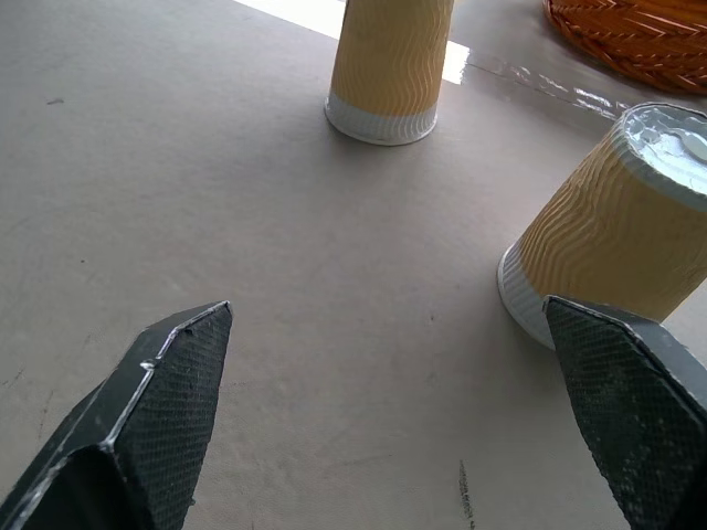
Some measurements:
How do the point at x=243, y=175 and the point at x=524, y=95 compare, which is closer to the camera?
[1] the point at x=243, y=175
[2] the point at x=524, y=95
[1] the point at x=243, y=175
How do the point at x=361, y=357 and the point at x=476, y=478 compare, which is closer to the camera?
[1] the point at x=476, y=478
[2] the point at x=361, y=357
[1] the point at x=476, y=478
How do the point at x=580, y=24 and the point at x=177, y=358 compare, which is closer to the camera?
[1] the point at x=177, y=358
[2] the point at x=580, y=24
[1] the point at x=177, y=358
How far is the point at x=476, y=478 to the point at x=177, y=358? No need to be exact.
5 in.
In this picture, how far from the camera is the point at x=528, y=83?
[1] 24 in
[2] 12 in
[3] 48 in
[2] 12 in
